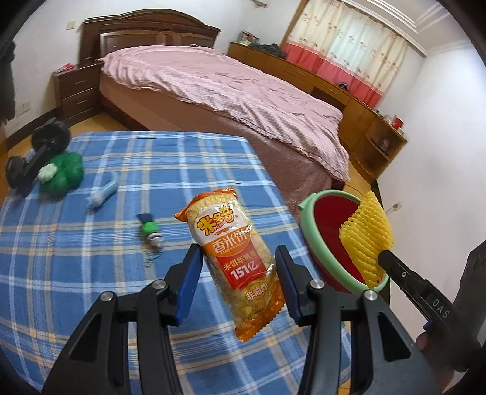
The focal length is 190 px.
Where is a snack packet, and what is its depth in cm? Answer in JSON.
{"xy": [240, 261], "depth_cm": 10.6}
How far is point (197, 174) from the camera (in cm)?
31.8
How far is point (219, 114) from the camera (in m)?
0.78
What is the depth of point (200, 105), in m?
0.80
